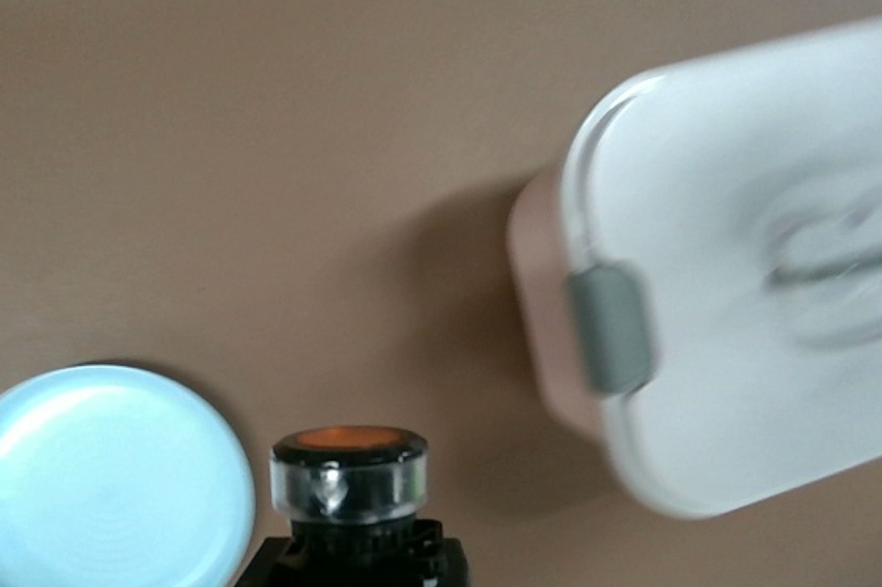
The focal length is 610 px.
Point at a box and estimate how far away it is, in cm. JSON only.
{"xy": [739, 243], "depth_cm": 31.6}
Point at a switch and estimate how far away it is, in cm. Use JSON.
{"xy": [349, 461], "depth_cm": 13.1}
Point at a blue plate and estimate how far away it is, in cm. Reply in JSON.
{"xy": [76, 497], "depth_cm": 39.7}
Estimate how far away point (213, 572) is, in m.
0.416
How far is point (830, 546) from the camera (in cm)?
54.1
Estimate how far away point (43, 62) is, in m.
0.376
